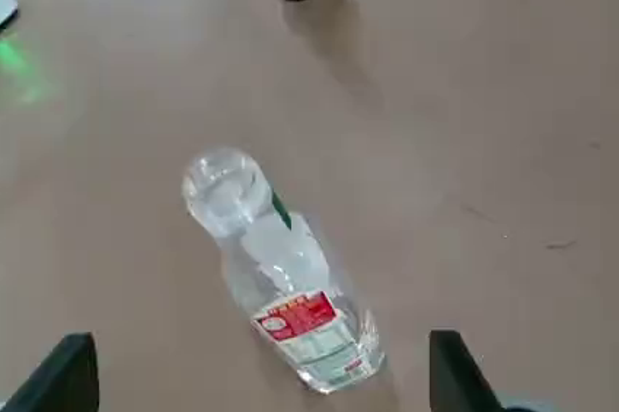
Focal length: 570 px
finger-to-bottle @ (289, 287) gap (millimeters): 153
